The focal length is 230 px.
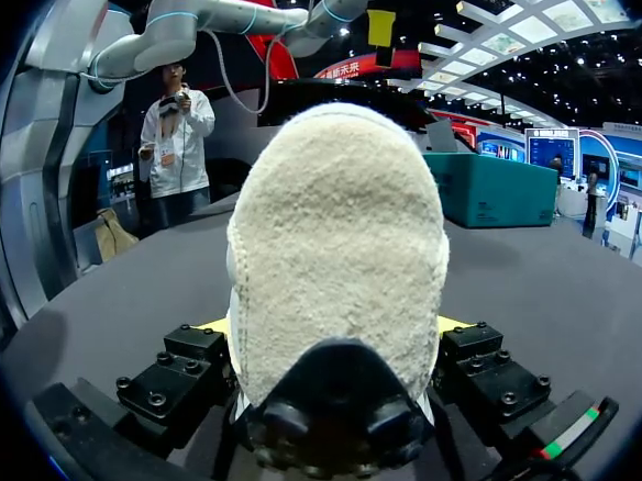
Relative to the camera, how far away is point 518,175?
1.078ft

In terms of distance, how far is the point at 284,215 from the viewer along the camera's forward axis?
5.8 cm

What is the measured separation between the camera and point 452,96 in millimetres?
4757

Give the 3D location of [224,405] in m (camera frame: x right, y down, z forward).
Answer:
(-0.037, 0.063, 0.066)

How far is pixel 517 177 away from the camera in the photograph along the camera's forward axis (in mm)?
330

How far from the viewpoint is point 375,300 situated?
5.6 centimetres

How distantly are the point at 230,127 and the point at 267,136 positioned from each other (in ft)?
1.622

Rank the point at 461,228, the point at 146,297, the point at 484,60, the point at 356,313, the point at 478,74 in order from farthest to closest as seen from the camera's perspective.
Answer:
the point at 478,74 → the point at 484,60 → the point at 461,228 → the point at 146,297 → the point at 356,313

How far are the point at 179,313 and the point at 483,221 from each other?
482 millimetres

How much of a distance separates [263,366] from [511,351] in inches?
6.26

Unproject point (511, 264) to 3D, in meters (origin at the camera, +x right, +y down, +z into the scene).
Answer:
(0.243, 0.034, 0.224)

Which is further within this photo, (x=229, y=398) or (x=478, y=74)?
(x=478, y=74)

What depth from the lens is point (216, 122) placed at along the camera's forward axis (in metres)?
2.337

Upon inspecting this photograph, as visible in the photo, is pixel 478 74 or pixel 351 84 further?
pixel 478 74

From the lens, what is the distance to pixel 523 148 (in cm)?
431.7

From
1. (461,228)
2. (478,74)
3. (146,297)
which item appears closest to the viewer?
(146,297)

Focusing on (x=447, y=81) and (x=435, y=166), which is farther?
(x=447, y=81)

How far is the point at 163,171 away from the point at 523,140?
781.6cm

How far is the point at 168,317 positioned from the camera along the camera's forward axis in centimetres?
16.0

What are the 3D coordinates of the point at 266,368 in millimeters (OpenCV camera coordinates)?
(-16, 36, 58)

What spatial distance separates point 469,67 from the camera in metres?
3.779

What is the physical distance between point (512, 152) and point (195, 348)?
285.64 inches
